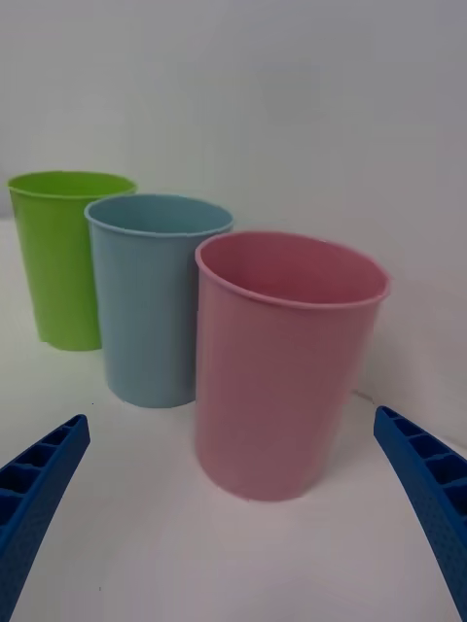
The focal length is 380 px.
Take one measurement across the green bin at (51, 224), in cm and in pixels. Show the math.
Real span ≈ 26.7 cm
Edges: (71, 171), (71, 350)
Span in pixels = 350 - 171 = 179 px
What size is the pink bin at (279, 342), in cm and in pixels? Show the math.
Real span ≈ 26.1 cm
Edges: (292, 234), (292, 497)
Span in pixels = 497 - 234 = 263 px
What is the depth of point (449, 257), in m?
0.396
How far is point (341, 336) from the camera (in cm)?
27.8
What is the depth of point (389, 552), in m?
0.336
